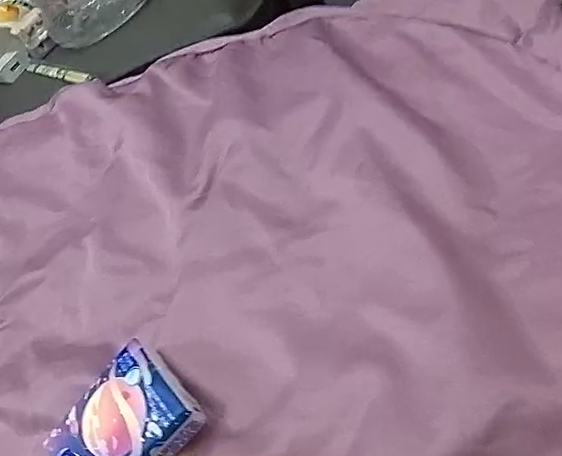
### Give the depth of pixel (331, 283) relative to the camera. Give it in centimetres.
26.9

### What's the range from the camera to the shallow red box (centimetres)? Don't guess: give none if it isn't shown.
none

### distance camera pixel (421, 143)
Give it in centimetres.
28.3

